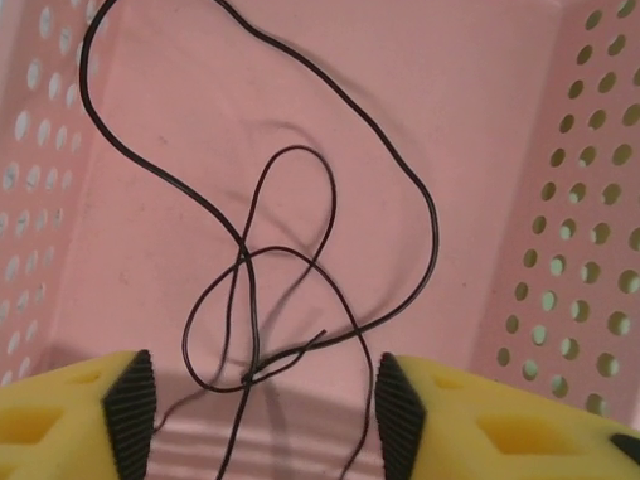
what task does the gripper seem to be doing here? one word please untangling
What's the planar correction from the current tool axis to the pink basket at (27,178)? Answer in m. Left: 0.074 m; up: 0.012 m.
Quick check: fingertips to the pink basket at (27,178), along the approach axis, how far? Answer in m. About 0.068 m.
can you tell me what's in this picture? a gripper with yellow fingers and dark ridged tips is over a pink plastic basket with black cables looped loosely inside it.
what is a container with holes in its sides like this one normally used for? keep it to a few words holding or storing things
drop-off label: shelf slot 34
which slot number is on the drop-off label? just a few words slot 34
